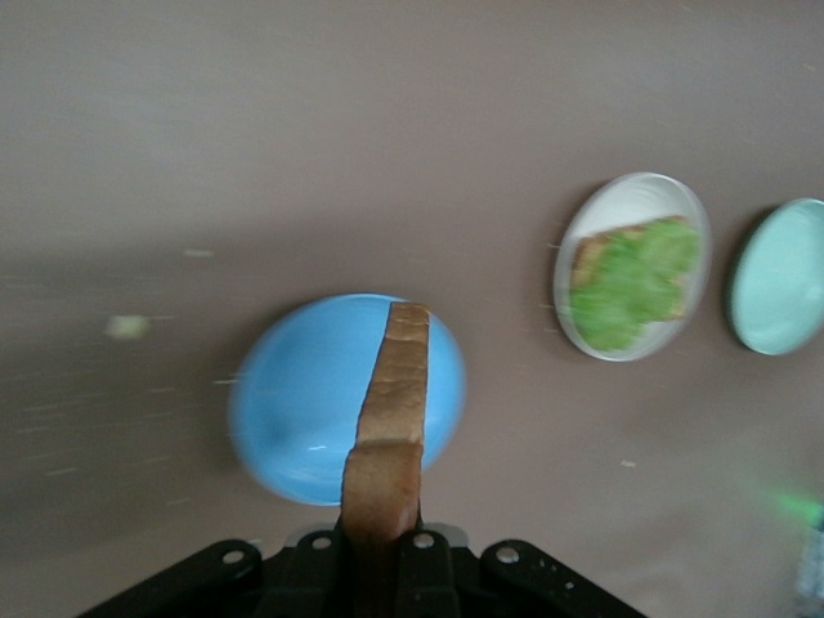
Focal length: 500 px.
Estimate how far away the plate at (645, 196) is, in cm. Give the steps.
True size: about 20.1 cm
Edge pixels: (609, 359), (655, 174)
Apparent size = sqrt((655 - 609)^2 + (359 - 174)^2) = 191 px
Depth = focal length * true size / apparent size = 500 * 20.1 / 191 = 52.6 cm
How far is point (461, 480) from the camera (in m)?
0.537
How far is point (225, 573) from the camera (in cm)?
10.3
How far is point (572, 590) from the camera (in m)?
0.098
